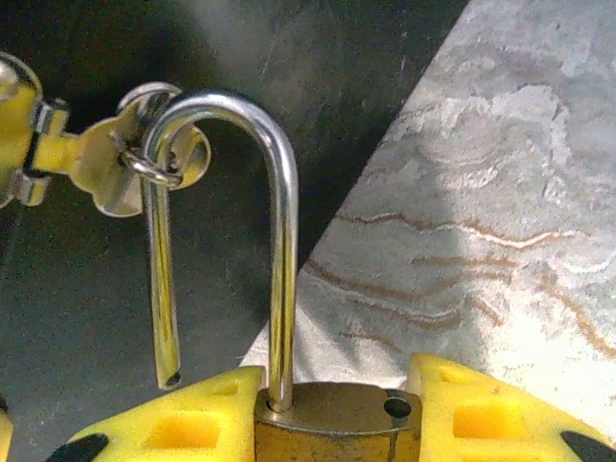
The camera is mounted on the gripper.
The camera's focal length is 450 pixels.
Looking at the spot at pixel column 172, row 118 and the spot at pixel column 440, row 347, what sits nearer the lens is the spot at pixel column 172, row 118.
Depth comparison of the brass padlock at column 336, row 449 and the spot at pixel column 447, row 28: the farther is the spot at pixel column 447, row 28.
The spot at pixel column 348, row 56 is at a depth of 83 millimetres.
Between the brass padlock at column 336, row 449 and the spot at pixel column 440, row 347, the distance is 38 millimetres.
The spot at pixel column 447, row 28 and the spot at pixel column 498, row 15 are 11 millimetres apart.
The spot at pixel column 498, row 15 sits 87 millimetres from the camera.
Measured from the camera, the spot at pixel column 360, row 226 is 111 millimetres away.
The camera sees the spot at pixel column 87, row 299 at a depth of 86 millimetres.
